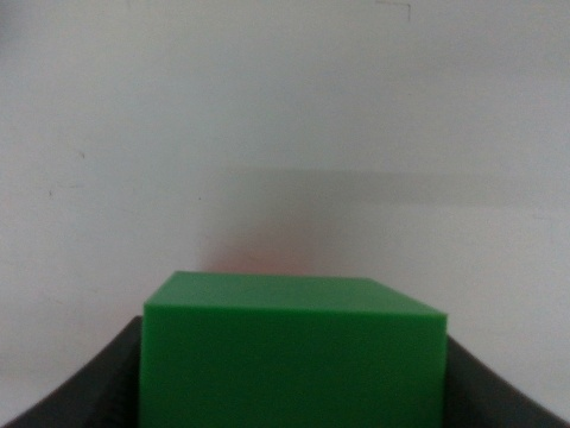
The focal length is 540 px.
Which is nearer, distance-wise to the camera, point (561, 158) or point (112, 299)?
point (112, 299)

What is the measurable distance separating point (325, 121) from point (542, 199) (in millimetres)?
93

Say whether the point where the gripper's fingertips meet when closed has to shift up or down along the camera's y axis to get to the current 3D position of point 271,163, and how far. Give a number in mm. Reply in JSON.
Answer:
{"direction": "up", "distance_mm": 53}

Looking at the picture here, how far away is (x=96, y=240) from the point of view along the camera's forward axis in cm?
20.7

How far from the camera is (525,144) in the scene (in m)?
0.231

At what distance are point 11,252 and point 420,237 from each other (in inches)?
6.42

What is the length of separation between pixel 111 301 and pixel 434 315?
0.438ft

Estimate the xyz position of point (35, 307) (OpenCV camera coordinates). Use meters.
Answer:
(-0.097, 0.036, 0.203)

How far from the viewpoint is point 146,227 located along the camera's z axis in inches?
8.26

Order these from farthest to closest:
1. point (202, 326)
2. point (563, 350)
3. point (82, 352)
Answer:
1. point (563, 350)
2. point (82, 352)
3. point (202, 326)

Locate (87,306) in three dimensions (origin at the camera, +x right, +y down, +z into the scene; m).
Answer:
(-0.077, 0.036, 0.205)

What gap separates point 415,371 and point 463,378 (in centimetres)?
1.1

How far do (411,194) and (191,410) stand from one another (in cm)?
15.3

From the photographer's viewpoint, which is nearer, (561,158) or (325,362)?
(325,362)

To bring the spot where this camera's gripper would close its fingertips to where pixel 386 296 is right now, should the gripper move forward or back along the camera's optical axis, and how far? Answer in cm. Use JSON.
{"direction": "forward", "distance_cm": 5.9}

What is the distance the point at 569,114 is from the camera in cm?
23.4

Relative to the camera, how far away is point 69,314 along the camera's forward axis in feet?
0.668

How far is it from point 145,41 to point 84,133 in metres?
0.046

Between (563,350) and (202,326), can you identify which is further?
(563,350)

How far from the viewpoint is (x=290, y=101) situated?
22.2cm

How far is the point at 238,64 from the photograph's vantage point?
220mm

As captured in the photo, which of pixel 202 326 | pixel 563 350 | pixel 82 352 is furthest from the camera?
pixel 563 350

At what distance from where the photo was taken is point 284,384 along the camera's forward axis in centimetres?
9.4

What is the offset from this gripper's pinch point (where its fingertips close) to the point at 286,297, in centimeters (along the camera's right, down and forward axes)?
(0.3, -1.2, 1.2)

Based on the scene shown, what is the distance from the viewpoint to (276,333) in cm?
9.5

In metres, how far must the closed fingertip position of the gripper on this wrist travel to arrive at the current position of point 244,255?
0.097

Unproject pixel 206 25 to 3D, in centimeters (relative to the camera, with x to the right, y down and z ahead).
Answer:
(-3.3, -7.8, 22.0)
